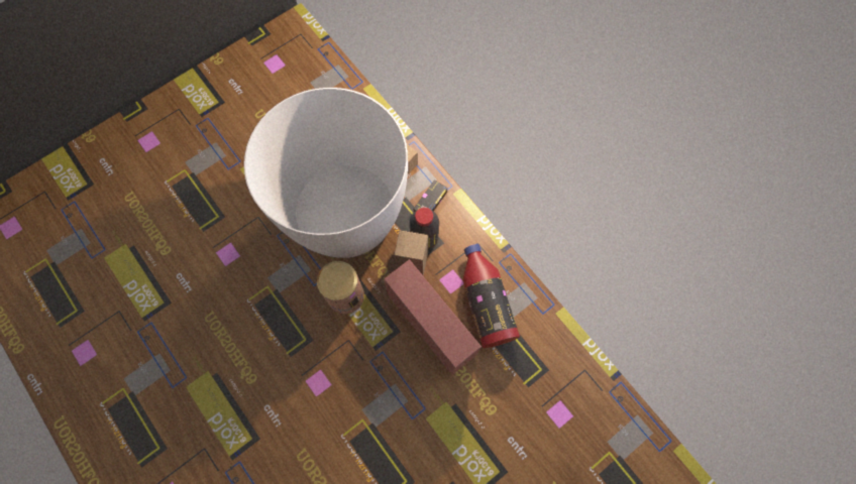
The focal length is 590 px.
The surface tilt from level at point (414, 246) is 0°.
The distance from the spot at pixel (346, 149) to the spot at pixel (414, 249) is 26 cm.
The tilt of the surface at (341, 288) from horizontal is 1°.
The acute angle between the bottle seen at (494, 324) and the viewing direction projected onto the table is 16°.
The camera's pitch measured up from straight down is 18°.
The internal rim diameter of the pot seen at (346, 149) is 25 cm.
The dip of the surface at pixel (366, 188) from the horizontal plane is 0°.
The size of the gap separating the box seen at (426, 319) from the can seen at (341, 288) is 4 cm.
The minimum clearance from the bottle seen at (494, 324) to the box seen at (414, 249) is 7 cm.
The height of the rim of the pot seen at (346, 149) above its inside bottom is 22 cm.
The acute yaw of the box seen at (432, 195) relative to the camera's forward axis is 33°.
